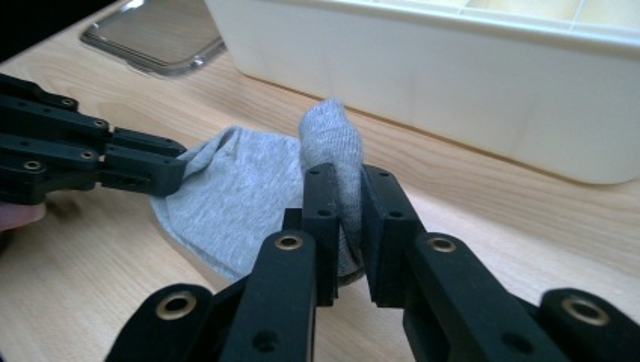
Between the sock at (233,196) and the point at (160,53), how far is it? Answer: 21.8 centimetres
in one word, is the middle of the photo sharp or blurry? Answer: sharp
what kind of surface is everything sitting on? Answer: it's a light surface with a wood grain look.
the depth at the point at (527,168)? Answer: 17.5 centimetres
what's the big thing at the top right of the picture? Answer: a white plastic bin
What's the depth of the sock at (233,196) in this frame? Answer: 18.1 centimetres
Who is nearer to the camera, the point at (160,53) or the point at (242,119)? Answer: the point at (242,119)
